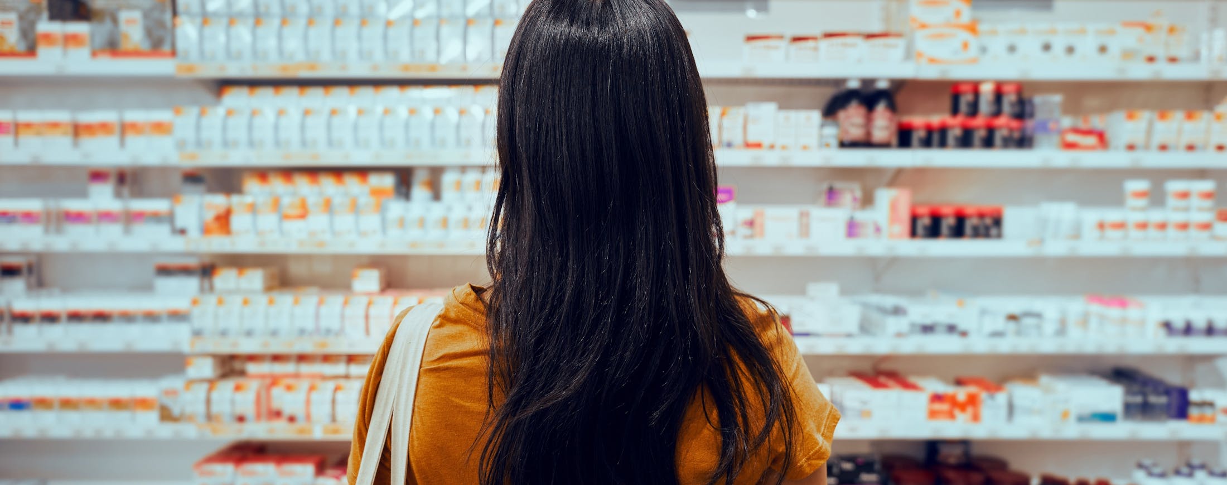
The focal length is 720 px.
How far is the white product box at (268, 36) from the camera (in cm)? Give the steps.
Endpoints: (267, 17), (267, 61)
Real size ~ 16.2 cm
Size in pixels = 61 - 17 = 44 px
Depth = focal length * real size / size in pixels = 720 * 16.2 / 44 = 265.1 cm
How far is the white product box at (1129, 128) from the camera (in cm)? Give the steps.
Endpoints: (1106, 129), (1149, 129)
Real size ~ 16.5 cm
Size in pixels = 1149 - 1106 = 43 px
Depth = focal length * real size / size in pixels = 720 * 16.5 / 43 = 276.3 cm
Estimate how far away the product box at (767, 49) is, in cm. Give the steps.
Endpoints: (743, 48), (786, 48)
Real size ~ 16.0 cm
Size in pixels = 786 - 743 = 43 px
Depth = focal length * real size / size in pixels = 720 * 16.0 / 43 = 267.9 cm
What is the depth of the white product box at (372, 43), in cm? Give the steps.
Endpoints: (372, 18), (372, 62)
Real size ~ 16.3 cm
Size in pixels = 62 - 18 = 44 px
Depth = focal length * real size / size in pixels = 720 * 16.3 / 44 = 266.7 cm
